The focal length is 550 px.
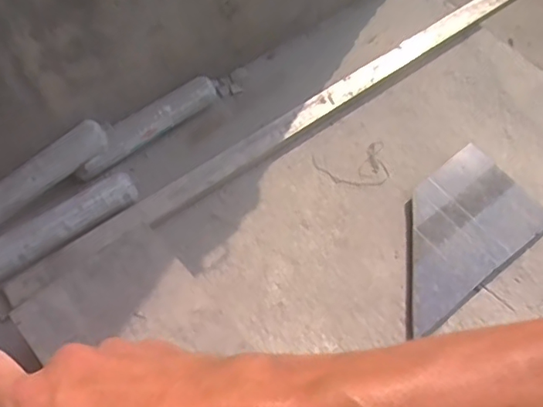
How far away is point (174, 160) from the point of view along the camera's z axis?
3.015ft

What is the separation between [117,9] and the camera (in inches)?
28.98

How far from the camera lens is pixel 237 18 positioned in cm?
91.4

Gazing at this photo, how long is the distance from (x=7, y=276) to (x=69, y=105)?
257mm

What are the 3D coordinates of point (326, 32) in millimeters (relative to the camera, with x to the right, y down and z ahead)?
(104, -326, 1059)

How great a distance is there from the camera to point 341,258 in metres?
0.827

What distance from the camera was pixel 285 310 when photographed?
2.581ft

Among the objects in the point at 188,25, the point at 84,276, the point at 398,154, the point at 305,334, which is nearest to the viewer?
the point at 84,276

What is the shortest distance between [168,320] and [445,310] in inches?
15.16

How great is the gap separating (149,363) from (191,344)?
1.350ft

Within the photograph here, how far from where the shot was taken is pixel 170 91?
90.1 centimetres

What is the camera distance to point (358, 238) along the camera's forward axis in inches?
33.30

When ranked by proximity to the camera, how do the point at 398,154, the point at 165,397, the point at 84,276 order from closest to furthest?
the point at 165,397 → the point at 84,276 → the point at 398,154

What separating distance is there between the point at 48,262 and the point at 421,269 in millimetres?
535

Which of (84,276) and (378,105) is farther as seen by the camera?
(378,105)

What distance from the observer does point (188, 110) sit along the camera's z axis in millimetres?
913

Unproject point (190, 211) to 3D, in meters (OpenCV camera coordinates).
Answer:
(-0.124, 0.013, 0.846)

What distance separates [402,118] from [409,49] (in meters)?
0.135

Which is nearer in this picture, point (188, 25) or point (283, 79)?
point (188, 25)

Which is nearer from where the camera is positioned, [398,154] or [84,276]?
[84,276]

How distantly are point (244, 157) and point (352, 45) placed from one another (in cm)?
35.9

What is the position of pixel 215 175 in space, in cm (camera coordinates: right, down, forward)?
(-8.7, -4.3, 86.2)

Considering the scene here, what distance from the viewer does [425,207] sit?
0.861 meters
